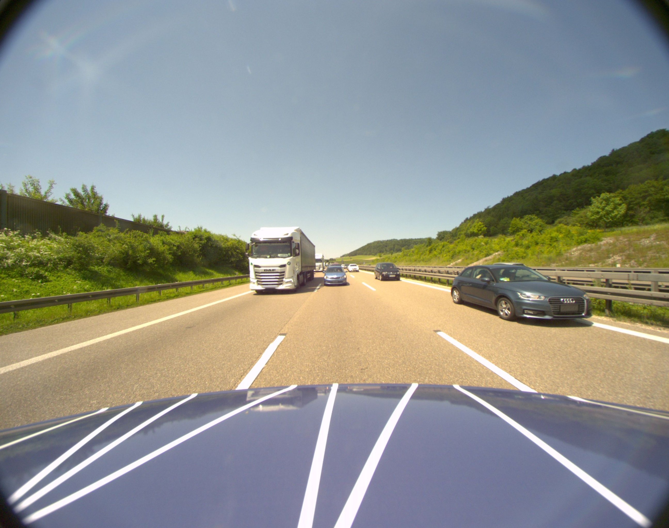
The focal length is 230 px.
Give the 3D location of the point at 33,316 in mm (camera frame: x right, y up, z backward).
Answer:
(-9053, -1496, -7029)

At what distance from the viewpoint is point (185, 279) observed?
18.8 m

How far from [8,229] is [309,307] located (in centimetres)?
1621

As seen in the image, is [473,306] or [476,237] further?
[476,237]

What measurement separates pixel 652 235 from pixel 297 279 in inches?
1655

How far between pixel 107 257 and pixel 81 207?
8389 mm

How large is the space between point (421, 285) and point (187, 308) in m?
13.8

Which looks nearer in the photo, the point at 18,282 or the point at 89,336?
the point at 89,336

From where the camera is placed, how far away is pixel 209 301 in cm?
1167

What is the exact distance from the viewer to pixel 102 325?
7.16 metres

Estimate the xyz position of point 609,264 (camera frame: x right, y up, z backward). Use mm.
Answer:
(29928, 226, -25714)

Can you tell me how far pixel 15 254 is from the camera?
1002cm

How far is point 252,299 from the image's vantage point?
11.9m

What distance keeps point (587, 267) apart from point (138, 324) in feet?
133

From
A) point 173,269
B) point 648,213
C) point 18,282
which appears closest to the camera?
point 18,282

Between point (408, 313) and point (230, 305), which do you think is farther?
point (230, 305)

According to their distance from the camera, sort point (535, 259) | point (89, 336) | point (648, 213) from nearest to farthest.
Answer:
point (89, 336), point (535, 259), point (648, 213)

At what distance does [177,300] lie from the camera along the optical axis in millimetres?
12247

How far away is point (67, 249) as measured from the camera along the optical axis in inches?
446

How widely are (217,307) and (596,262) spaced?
3971 centimetres

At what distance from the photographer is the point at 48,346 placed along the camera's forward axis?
17.4ft

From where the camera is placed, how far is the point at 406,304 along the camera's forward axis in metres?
9.27

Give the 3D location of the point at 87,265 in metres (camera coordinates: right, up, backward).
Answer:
(-12.37, 0.07, -11.69)
